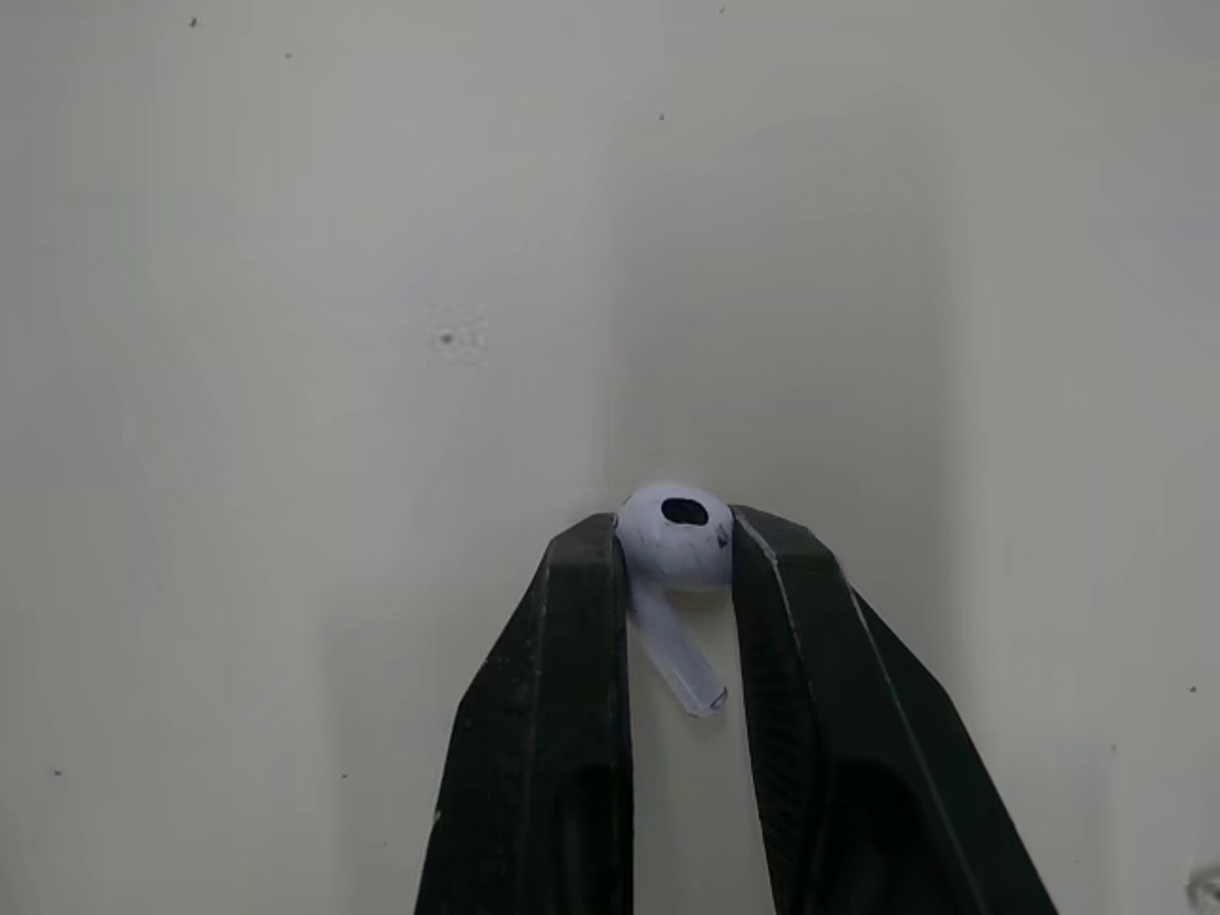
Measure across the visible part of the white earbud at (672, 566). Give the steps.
Physical size ≈ 2.6 cm
Edge pixels: (668, 684), (675, 482)
Size in the image = √((675 - 668)² + (684 - 482)²) = 202 px
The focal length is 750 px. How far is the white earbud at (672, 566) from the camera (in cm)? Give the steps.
Depth = focal length × physical size / size in the image = 750 × 2.6 / 202 = 9.7 cm
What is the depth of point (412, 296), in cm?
9.9
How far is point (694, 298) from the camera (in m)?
0.10
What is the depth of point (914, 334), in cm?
10.4
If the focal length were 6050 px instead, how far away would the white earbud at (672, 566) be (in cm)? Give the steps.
Depth = focal length × physical size / size in the image = 6050 × 2.6 / 202 = 77.9 cm
